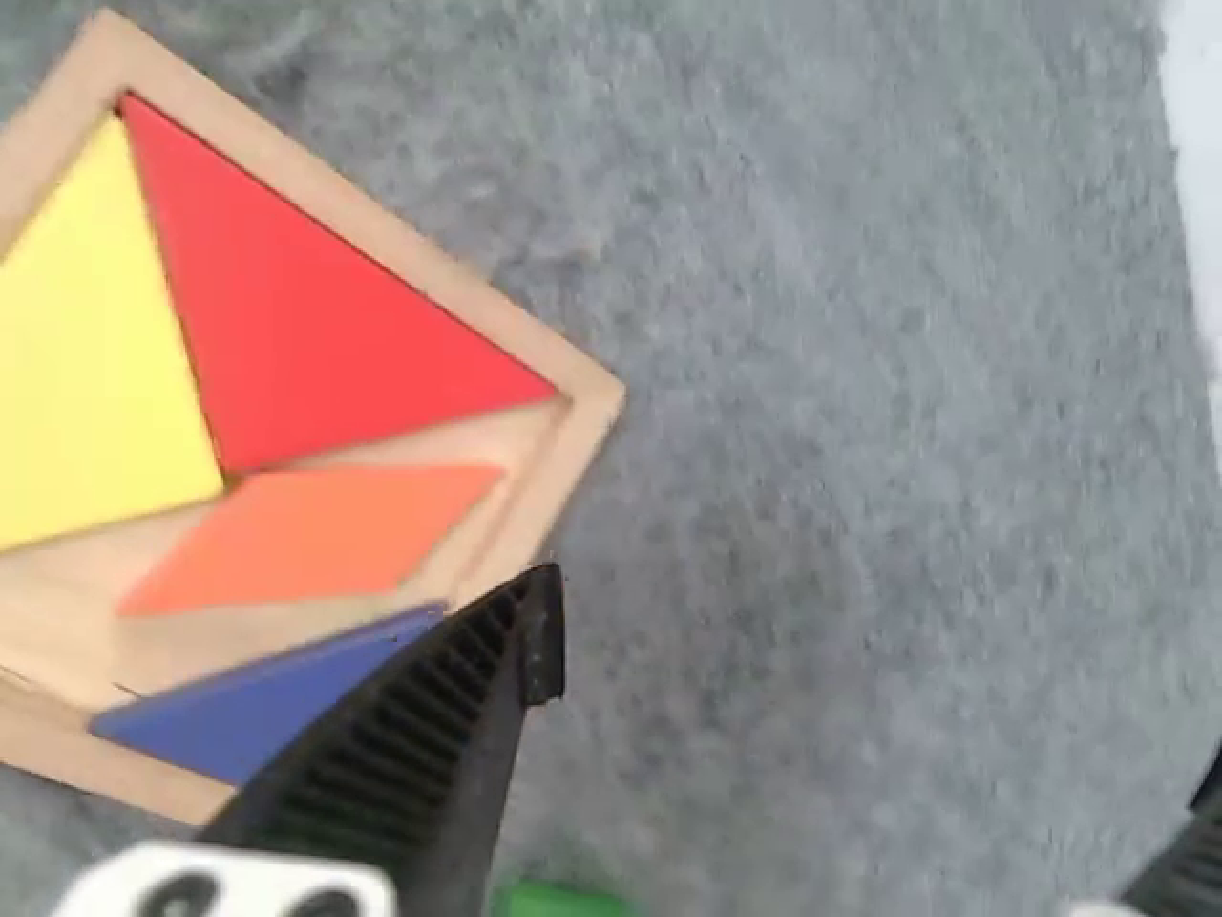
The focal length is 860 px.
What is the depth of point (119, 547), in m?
0.161
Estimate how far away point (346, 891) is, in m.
0.070
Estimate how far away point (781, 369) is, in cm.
23.0
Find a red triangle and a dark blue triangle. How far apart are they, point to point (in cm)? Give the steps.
Red triangle: at (319, 354), depth ~ 16.9 cm
Dark blue triangle: at (222, 725), depth ~ 17.2 cm
Difference in the image plane ~ 7.6 cm
Depth difference = 17.2 - 16.9 = 0.3 cm
Straight-line distance = sqrt(difference in the image plane**2 + depth difference**2) = sqrt(7.6**2 + 0.3**2) = 7.6 cm
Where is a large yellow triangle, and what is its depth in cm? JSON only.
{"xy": [104, 434], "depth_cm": 15.6}
